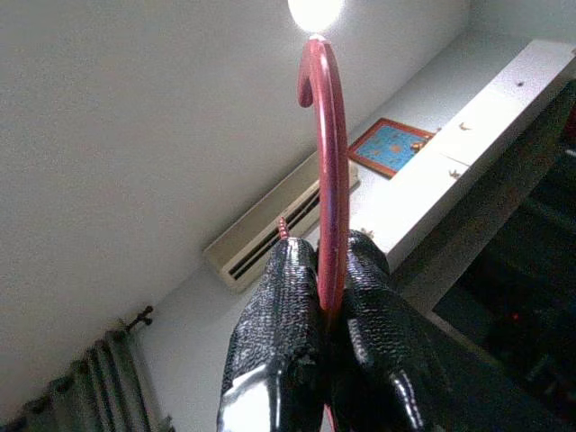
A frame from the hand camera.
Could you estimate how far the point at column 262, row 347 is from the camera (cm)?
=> 5.9cm, roughly.
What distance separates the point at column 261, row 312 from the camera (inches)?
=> It's about 2.6in away.
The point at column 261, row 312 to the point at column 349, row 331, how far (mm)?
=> I get 16mm.
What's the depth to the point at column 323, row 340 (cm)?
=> Close to 5.9cm.
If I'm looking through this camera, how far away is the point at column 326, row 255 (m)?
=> Approximately 0.066m.
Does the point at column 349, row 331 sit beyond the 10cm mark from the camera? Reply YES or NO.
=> NO.
